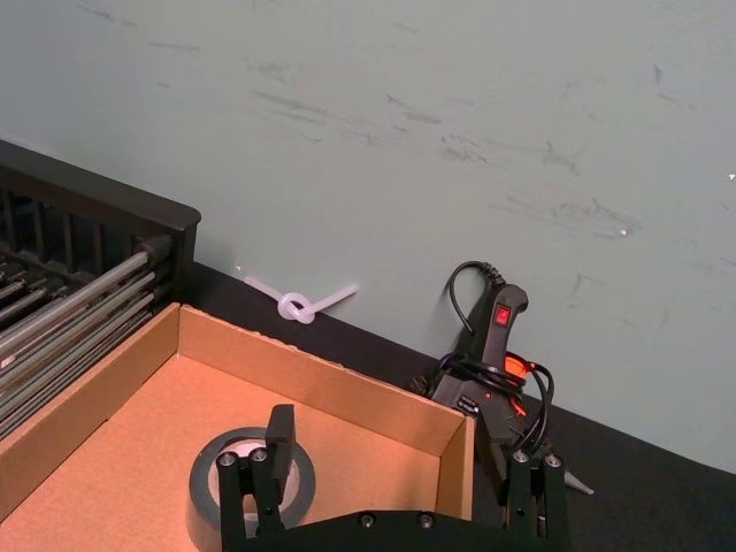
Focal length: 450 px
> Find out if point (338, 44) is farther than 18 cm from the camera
Yep.
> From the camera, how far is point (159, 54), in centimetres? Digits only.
33.4
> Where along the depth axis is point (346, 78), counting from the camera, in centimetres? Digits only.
30.0
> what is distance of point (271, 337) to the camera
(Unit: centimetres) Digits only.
35.2
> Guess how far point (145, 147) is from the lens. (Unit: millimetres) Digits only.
374
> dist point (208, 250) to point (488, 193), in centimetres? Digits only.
24.6
